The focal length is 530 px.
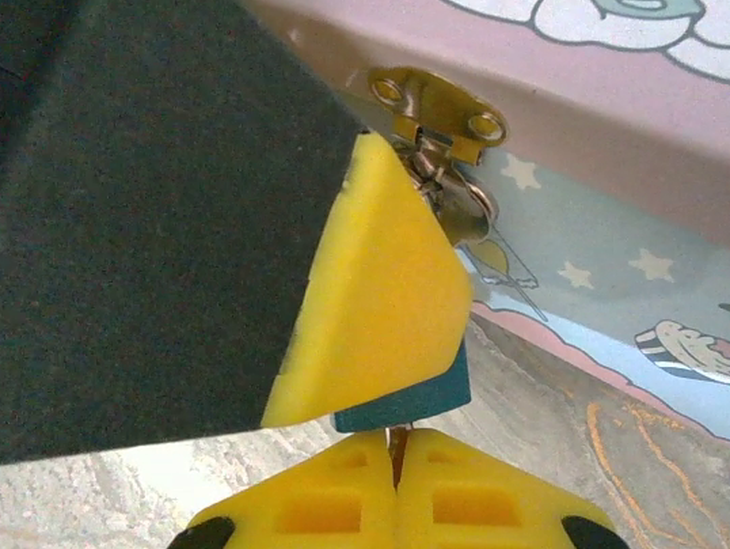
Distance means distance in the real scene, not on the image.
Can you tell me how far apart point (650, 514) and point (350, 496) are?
0.140 metres

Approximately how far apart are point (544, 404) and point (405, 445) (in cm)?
10.6

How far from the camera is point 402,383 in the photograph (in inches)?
2.99

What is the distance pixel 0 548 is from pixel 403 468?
0.187 metres

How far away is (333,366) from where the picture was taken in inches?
2.42

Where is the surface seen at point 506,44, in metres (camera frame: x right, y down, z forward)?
(0.019, -0.031, 0.068)

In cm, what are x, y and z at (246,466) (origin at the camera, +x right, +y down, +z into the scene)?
(-4.0, 6.6, 18.5)

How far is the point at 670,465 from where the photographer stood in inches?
6.58

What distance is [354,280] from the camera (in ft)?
0.200

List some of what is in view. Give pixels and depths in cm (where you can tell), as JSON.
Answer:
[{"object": "teal padlock", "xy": [417, 400], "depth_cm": 8.8}, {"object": "key", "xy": [398, 447], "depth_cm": 8.5}, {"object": "pastel cartoon-print box", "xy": [634, 204]}, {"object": "brass hasp", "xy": [437, 117], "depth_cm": 8.1}]

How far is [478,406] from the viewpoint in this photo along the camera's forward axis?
177mm

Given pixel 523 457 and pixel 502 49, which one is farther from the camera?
pixel 523 457

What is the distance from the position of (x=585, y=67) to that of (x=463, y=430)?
0.137m

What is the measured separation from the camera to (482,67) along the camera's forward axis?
0.068m

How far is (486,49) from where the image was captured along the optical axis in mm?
69

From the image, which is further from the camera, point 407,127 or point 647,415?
point 647,415

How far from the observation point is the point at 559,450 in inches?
6.78

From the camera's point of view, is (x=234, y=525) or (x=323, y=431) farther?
(x=323, y=431)
